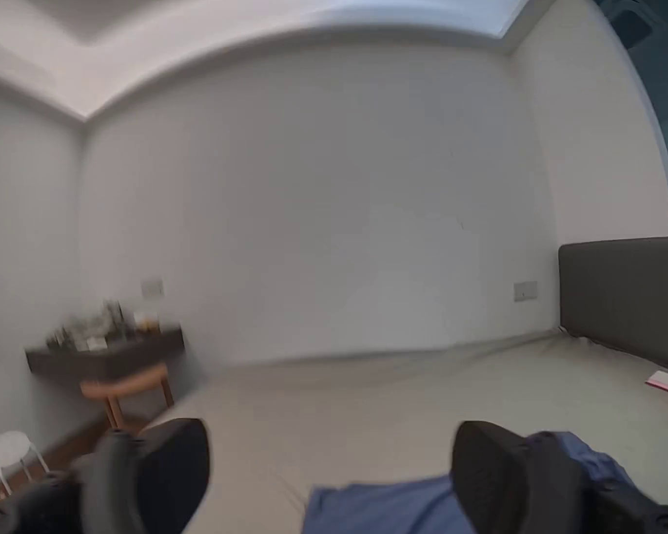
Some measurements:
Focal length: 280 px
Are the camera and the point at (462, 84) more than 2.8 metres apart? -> no
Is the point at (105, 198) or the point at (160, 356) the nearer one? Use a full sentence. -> Of the point at (105, 198) and the point at (160, 356), the lower depth value goes to the point at (160, 356).
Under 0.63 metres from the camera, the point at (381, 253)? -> no
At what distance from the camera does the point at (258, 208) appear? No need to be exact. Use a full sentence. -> From the lens, the point at (258, 208) is about 1.5 metres away.
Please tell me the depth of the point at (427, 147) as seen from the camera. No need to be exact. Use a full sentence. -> The z-distance from the camera to the point at (427, 147) is 1.4 metres.
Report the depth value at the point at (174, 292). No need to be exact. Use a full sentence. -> The camera's distance to the point at (174, 292) comes out to 1.5 metres.
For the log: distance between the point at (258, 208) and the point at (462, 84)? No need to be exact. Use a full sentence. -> The direct distance between the point at (258, 208) and the point at (462, 84) works out to 1.5 metres.
